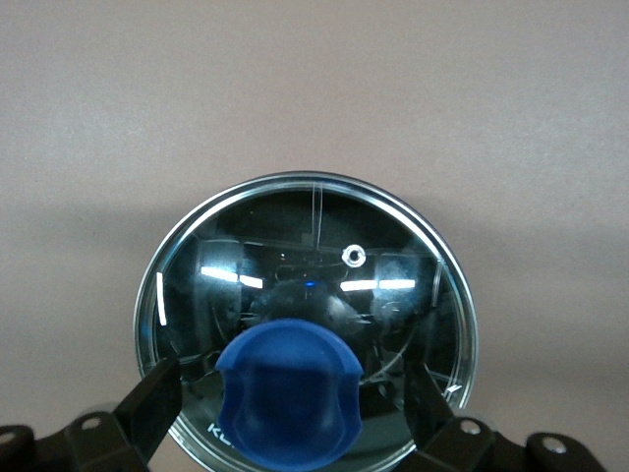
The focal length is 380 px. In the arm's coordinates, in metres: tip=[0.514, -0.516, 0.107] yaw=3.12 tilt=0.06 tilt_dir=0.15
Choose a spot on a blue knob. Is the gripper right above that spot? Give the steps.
Blue knob: pixel (289, 390)
Spot straight below the gripper: (293, 384)
Gap right in the picture ≈ 0.001 m
Gap up in the picture ≈ 0.005 m
Picture right, in the arm's axes = (cos(yaw), sin(yaw)) = (cos(3.12), sin(3.12)) = (-1.000, 0.022)
Picture up, in the arm's axes = (-sin(yaw), cos(yaw)) = (-0.022, -1.000)
Move = gap right · picture right + gap up · picture up = 0.001 · (-1.000, 0.022) + 0.005 · (-0.022, -1.000) = (-0.001, -0.005) m
Target = tip + move = (0.514, -0.516) + (-0.001, -0.005) = (0.513, -0.521) m
Distance to move = √((-0.001)² + (-0.005)²) = 0.005 m
Lined up (within 0.02 m)? 0.005 < 0.02, so yes
